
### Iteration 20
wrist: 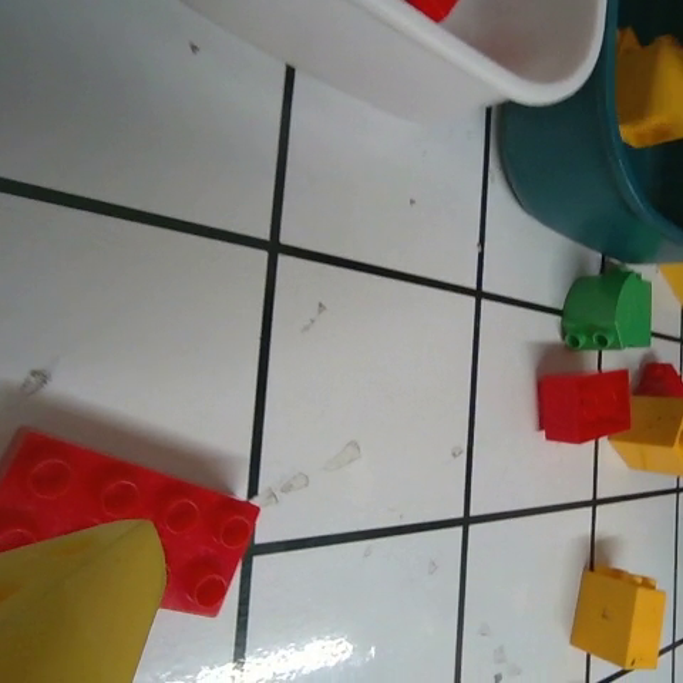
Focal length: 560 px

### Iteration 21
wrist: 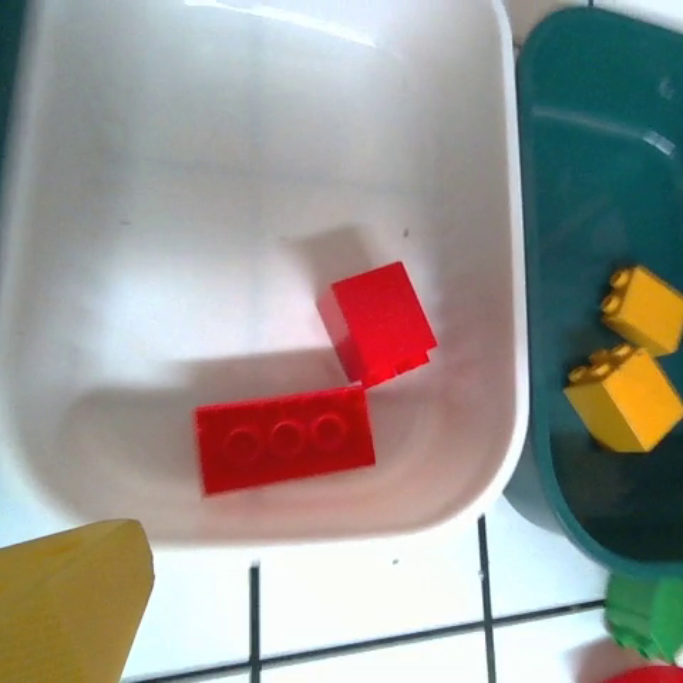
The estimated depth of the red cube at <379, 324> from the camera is 22.1 cm.
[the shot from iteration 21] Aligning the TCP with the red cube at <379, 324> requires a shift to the left.

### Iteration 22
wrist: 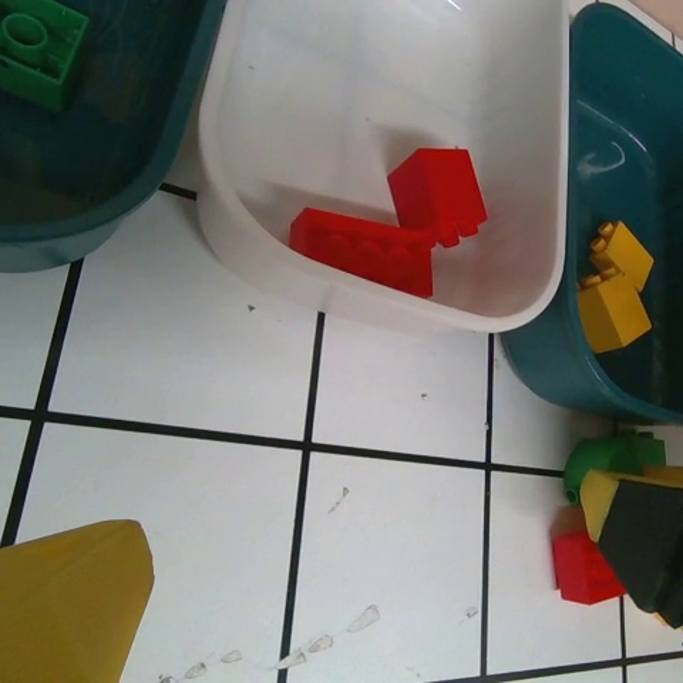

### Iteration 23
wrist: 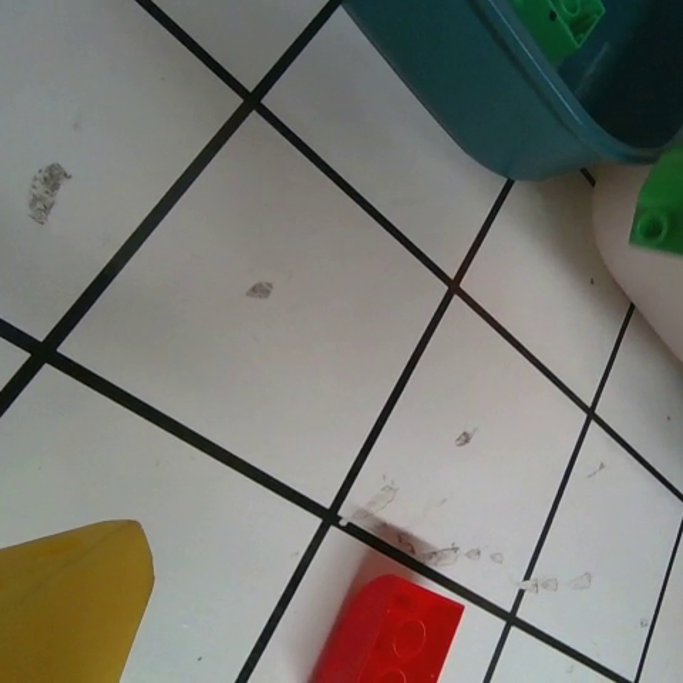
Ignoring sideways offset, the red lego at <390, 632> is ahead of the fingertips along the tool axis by 5.3 cm.
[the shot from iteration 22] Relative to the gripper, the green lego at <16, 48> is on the left.
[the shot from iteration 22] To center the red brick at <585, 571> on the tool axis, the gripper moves 8.3 cm to the right and 15.7 cm down.
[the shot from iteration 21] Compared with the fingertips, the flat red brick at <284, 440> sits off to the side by 5.2 cm to the left.
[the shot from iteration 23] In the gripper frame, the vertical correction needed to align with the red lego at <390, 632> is 9.2 cm down.
